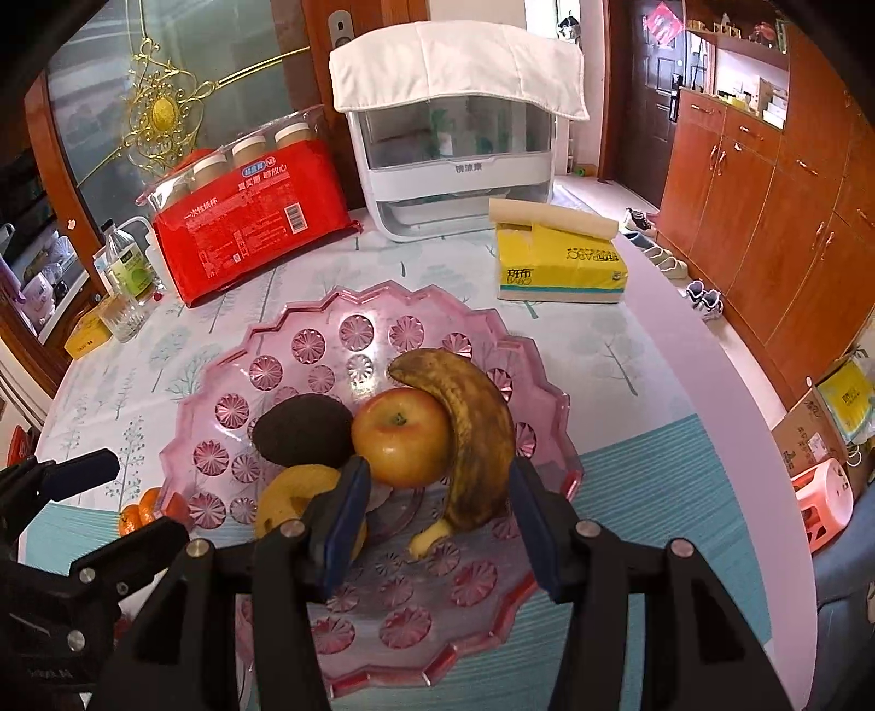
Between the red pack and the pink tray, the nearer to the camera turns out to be the pink tray.
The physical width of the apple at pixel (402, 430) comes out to 6.1 cm.
